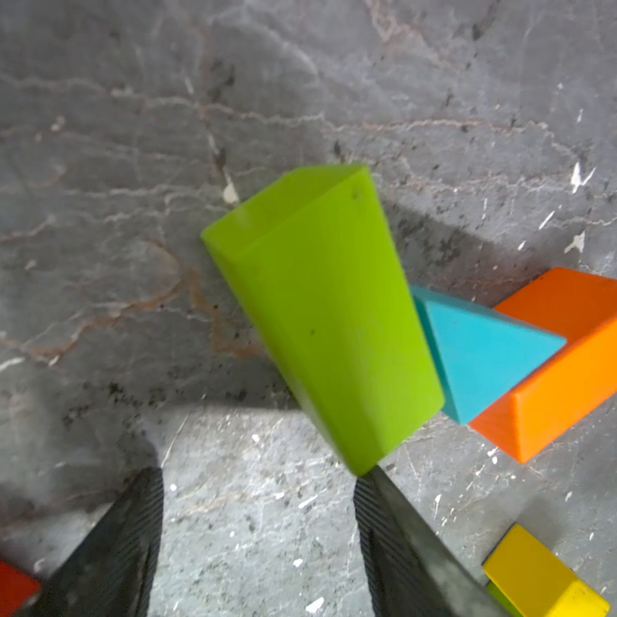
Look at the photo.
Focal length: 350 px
Q: If I'm looking through this camera, how far away is the teal triangle? Reply in plain English.
A: The teal triangle lies at roughly 8.5cm from the camera.
Q: How big is the gap between the gripper tips and the orange block at 598,311? Reply in plain English.
A: Distance from the fingertips to the orange block at 598,311: 11.4cm.
Q: Side offset from my fingertips to the teal triangle? Reply in plain English.
A: Centering the tool tip on the teal triangle calls for a sideways translation of 5.7cm to the right.
